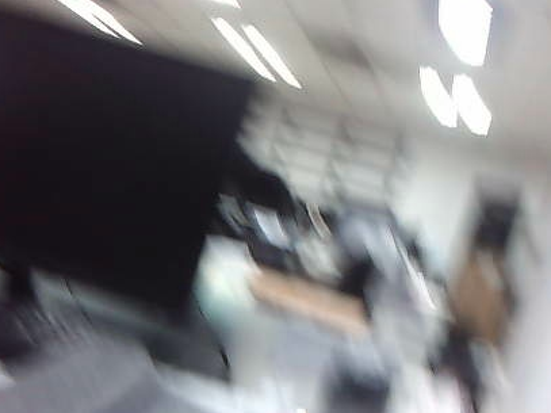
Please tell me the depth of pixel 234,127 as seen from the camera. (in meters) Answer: It's roughly 0.756 meters from the lens.
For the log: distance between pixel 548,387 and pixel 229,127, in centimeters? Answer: I'd say 50.4 centimeters.
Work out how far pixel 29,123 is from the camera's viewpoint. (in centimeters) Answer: Close to 80.5 centimeters.
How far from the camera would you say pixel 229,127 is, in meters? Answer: Depth: 0.757 meters.
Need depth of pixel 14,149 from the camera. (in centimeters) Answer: The depth is 80.7 centimeters.
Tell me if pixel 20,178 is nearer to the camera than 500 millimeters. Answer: No.
